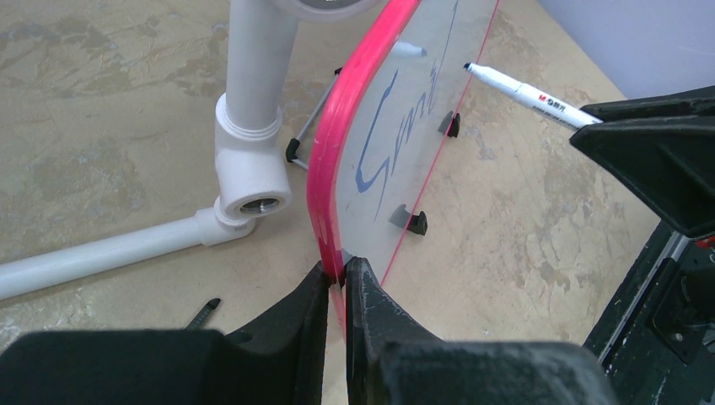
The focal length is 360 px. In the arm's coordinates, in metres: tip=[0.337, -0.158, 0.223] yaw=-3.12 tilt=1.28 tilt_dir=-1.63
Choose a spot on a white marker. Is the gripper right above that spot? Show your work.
White marker: at (524, 93)
Where the gripper would land: (343, 265)
Error right in the image ≈ 0.088 m
Error up in the image ≈ 0.092 m
Image right, in the arm's axes = (cos(yaw), sin(yaw)) = (cos(-3.12), sin(-3.12)) = (-1.000, -0.022)
Image up, in the arm's axes = (-sin(yaw), cos(yaw)) = (0.022, -1.000)
Move = error right × image right + error up × image up = 0.088 × (-1.000, -0.022) + 0.092 × (0.022, -1.000) = (-0.086, -0.094) m
Goal = tip + move = (0.337, -0.158) + (-0.086, -0.094) = (0.251, -0.252) m
Distance to move = √((-0.086)² + (-0.094)²) = 0.127 m
Lined up (within 0.02 m)? 0.127 ≥ 0.02, so no
